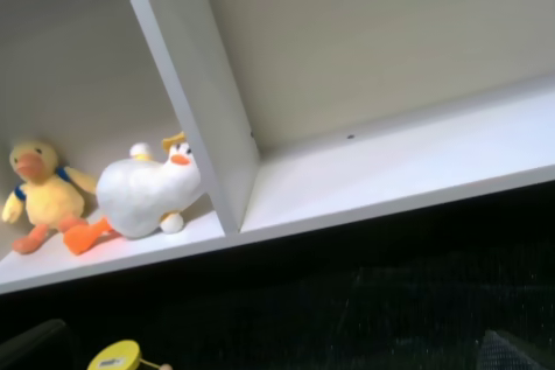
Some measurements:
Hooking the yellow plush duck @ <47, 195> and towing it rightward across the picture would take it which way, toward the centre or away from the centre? toward the centre
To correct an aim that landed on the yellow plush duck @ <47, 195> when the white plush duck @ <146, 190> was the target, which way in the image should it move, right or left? right
